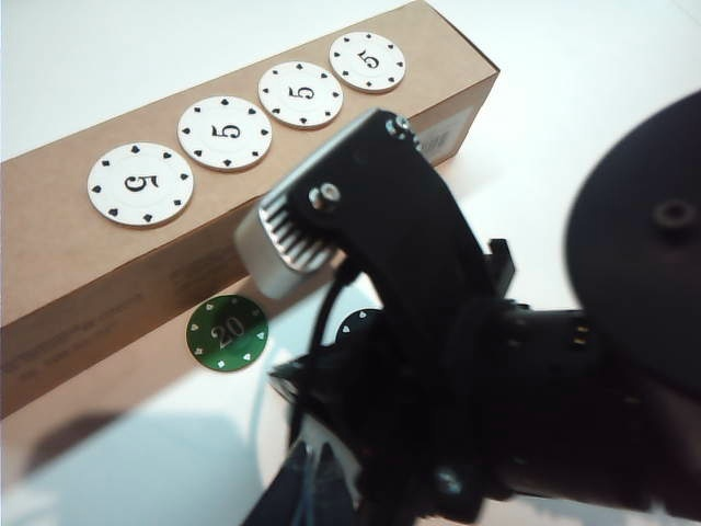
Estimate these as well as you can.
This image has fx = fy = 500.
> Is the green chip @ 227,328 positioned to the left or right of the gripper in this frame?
left
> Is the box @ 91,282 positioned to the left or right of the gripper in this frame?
left
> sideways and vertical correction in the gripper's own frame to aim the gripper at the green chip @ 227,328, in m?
left 0.057; down 0.067
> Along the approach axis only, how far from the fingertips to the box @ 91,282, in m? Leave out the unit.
0.087
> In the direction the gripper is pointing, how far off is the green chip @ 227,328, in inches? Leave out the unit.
5.3
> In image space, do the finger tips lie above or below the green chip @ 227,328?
below
